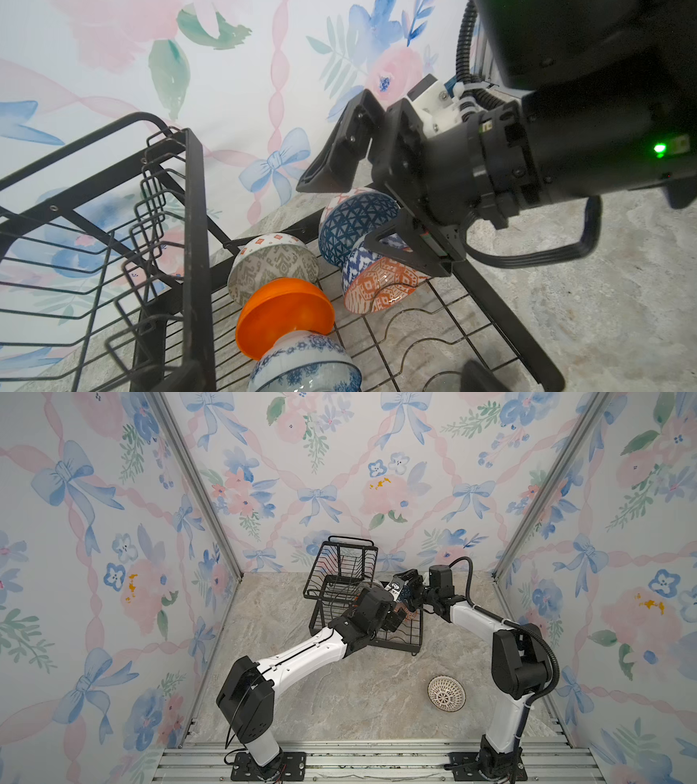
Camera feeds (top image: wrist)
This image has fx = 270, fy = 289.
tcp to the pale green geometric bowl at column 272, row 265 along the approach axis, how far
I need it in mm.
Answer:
197 mm
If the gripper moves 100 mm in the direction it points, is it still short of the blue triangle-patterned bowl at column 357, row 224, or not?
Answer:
yes
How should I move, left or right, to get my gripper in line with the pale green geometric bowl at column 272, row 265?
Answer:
left
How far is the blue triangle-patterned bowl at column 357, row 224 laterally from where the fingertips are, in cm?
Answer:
3.4 cm to the right
